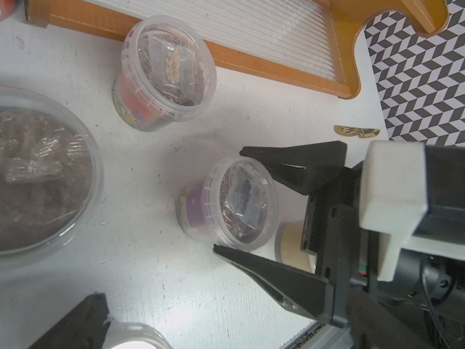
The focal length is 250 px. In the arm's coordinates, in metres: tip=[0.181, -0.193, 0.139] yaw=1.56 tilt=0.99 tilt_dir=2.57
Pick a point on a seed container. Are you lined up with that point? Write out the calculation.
Seed container: at (229, 203)
Spot straight below the gripper: (106, 271)
Offset right in the image: about 0.063 m
Offset up in the image: about 0.045 m
Image right, in the arm's axes = (cos(yaw), sin(yaw)) = (cos(1.56), sin(1.56)) = (0.011, 1.000)
Image up, in the arm's axes = (-sin(yaw), cos(yaw)) = (-1.000, 0.011)
Move = offset right * image right + offset up * image up = 0.063 * (0.011, 1.000) + 0.045 * (-1.000, 0.011) = (-0.044, 0.063) m
Target = tip + move = (0.181, -0.193) + (-0.044, 0.063) = (0.137, -0.130) m
Length of the move = sqrt((-0.044)^2 + 0.063^2) = 0.077 m
Lined up (within 0.02 m)? 0.077 >= 0.02, so no
